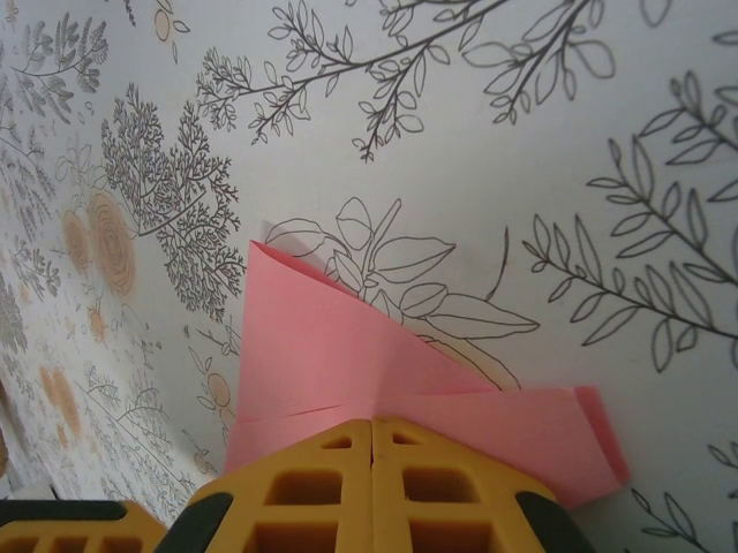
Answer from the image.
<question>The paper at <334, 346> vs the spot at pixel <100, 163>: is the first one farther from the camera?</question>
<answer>no</answer>
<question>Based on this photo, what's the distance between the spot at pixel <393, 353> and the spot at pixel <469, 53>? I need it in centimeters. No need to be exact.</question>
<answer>5 cm</answer>
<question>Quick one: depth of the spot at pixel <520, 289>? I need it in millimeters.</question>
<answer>67 mm</answer>
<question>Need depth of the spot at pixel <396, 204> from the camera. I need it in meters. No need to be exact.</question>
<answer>0.08 m</answer>
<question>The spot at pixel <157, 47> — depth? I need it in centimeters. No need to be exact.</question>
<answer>12 cm</answer>
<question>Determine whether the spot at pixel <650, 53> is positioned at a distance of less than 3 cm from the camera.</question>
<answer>no</answer>
